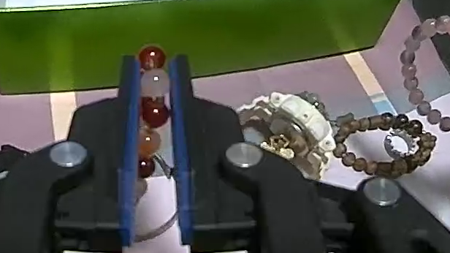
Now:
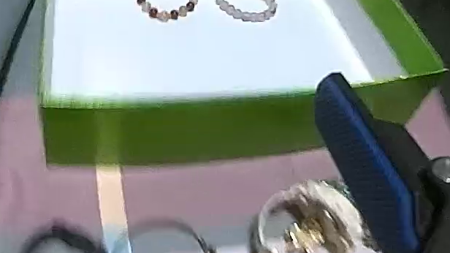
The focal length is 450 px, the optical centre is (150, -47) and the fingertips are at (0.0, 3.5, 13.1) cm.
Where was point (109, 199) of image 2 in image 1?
[62, 118]
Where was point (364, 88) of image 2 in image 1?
out of view
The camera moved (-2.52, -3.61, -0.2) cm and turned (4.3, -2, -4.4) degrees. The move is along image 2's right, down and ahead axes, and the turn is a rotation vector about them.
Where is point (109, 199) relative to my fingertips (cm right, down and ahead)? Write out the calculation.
Same point in image 1: (62, 118)
Lens distortion: too large to triangulate
Depth by eye ≈ 24.1 cm
Right of the camera ≈ -2.5 cm
Down from the camera ≈ 14.7 cm
Offset = (right, down, depth) − fingertips = (-2.5, 14.7, 24.1) − (0.0, 3.5, 13.1) = (-2.5, 11.2, 11.0) cm
Would the fingertips close on that exact spot? no
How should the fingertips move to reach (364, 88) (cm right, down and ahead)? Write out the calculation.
Same point in image 1: out of view, so can't triangulate
Depth by eye ≈ 24.9 cm
Right of the camera ≈ 13.4 cm
Down from the camera ≈ 8.4 cm
Offset = (right, down, depth) − fingertips = (13.4, 8.4, 24.9) − (0.0, 3.5, 13.1) = (13.4, 4.9, 11.8) cm
Would the fingertips close on that exact spot? no
